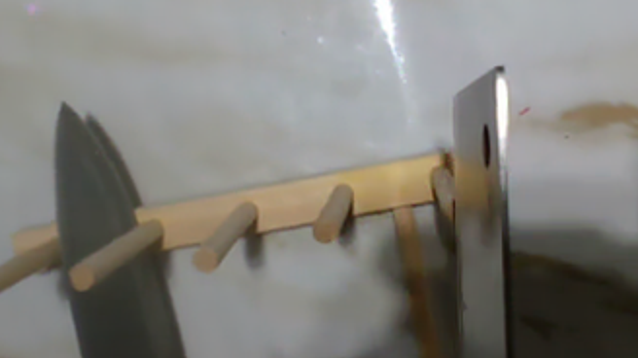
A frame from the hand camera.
Determine the distance from pixel <10, 131> to the rack at <232, 230>. (in centimetres)
Roughly 14.0 centimetres
Determine the distance from pixel <310, 224> to pixel <605, 345>. (in centimetres)
Roughly 14.5 centimetres
Determine the distance from pixel <80, 224> to pixel <109, 286>. (in centimetres)
Roughly 2.9 centimetres
Determine the distance from pixel <179, 143> to pixel <341, 166>. (in centimetres)
Roughly 7.3 centimetres
i need the depth for pixel <179, 143>
(in centimetres)
Roughly 40.0 centimetres
How far into the scene is the rack at <232, 230>, counting from the camera? (in centimetres)
Roughly 32.5 centimetres
Give me the depth of pixel <109, 286>. (in centimetres)
Roughly 36.9 centimetres
Find the distance between pixel <10, 131> and the camera. (in centimetres)
Roughly 40.6 centimetres
